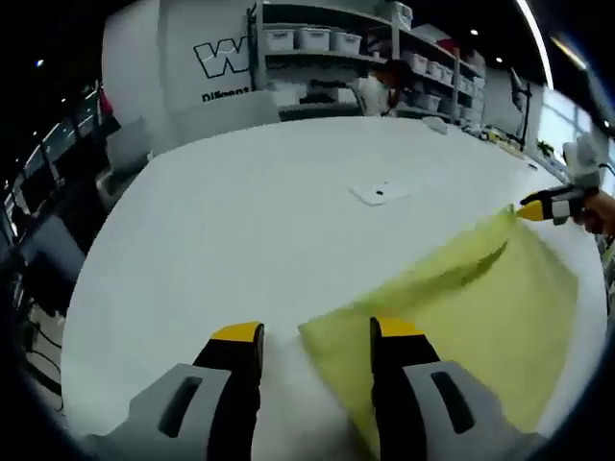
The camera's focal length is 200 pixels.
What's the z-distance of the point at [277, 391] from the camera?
97 mm

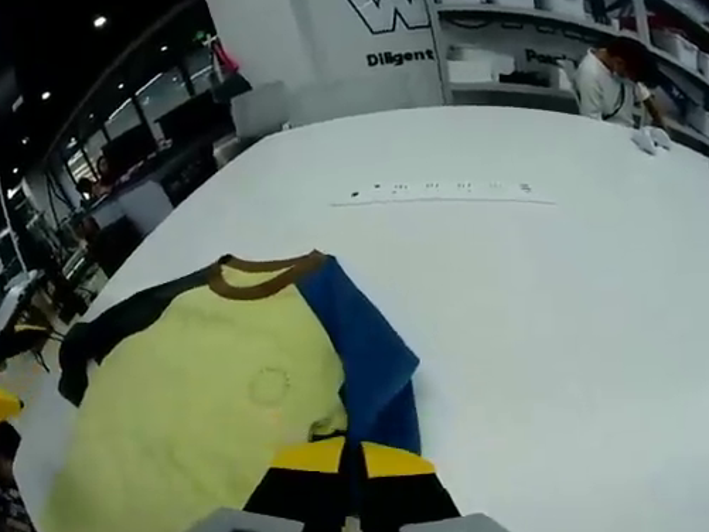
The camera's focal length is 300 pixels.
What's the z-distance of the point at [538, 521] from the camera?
90 mm

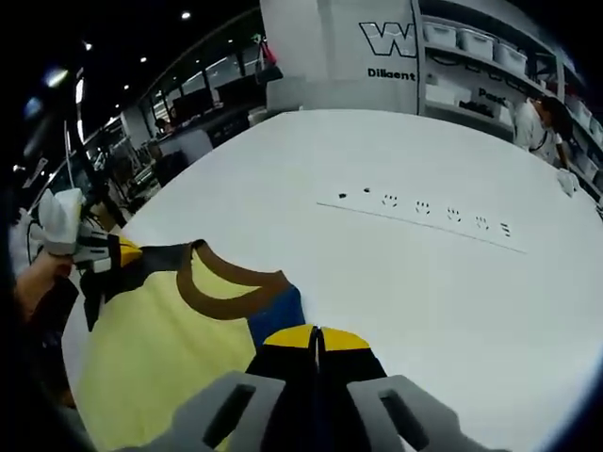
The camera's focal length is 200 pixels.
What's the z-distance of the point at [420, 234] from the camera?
188 mm

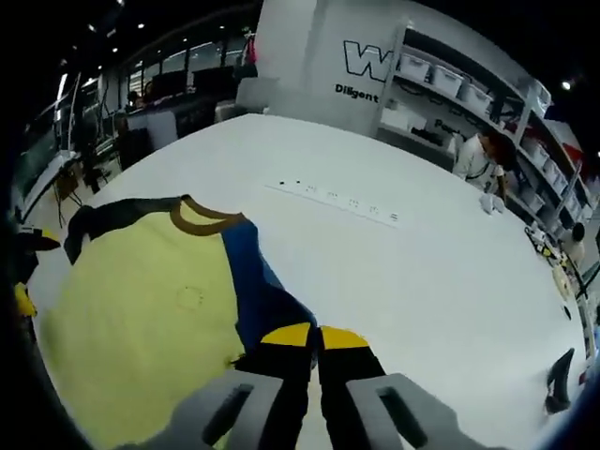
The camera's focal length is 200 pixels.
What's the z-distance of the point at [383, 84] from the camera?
1693 mm

